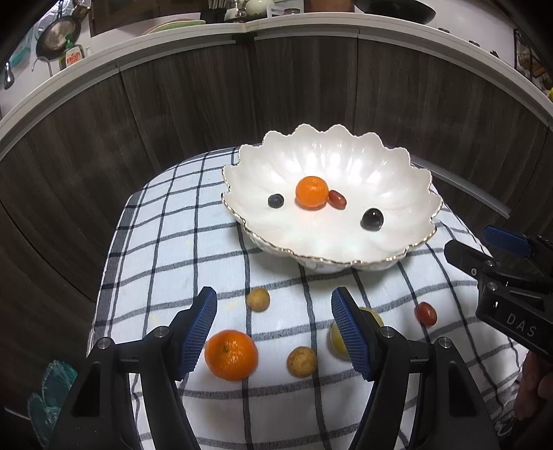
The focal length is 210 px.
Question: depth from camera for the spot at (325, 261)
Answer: 6.2 in

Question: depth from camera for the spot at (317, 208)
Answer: 11.4 in

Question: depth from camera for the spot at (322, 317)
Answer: 7.7 in

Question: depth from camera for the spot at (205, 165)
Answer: 15.9 in

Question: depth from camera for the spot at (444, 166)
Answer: 17.3 in

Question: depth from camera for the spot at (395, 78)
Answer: 14.4 in

